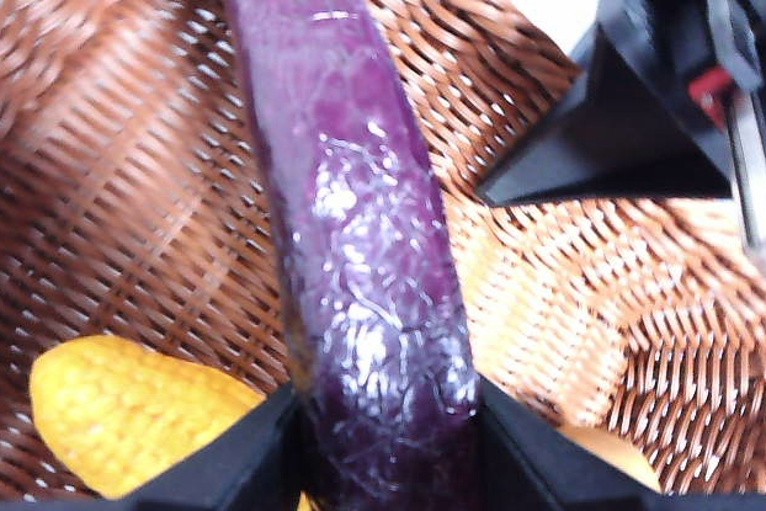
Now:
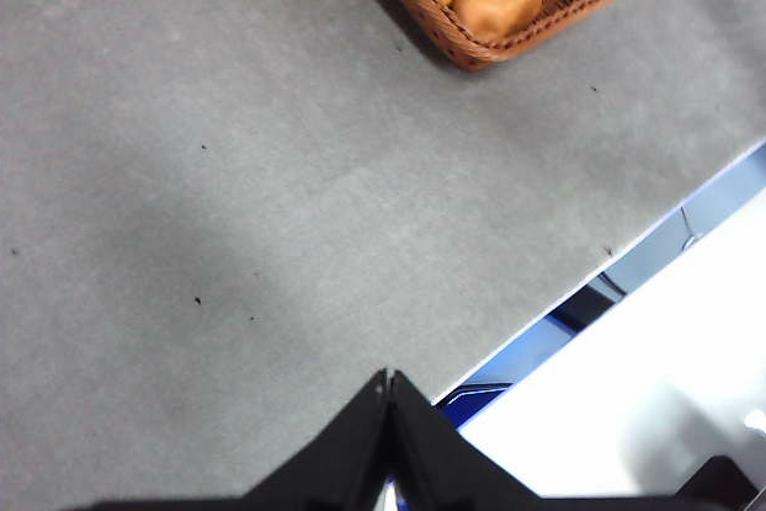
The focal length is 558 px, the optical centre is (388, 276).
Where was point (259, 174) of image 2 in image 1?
out of view
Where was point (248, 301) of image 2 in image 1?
out of view
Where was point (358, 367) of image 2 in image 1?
out of view
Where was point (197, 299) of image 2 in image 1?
out of view
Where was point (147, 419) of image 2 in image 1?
out of view
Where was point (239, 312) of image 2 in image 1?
out of view
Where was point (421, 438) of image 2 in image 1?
on the gripper
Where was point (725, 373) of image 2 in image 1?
out of view
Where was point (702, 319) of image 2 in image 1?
out of view
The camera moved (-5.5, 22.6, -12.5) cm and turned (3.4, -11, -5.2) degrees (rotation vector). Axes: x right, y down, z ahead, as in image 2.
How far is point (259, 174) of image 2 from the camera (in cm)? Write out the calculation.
In image 1: out of view, so can't triangulate
Estimated depth ≈ 42.0 cm
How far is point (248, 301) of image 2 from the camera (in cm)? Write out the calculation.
In image 1: out of view, so can't triangulate
Estimated depth ≈ 38.7 cm
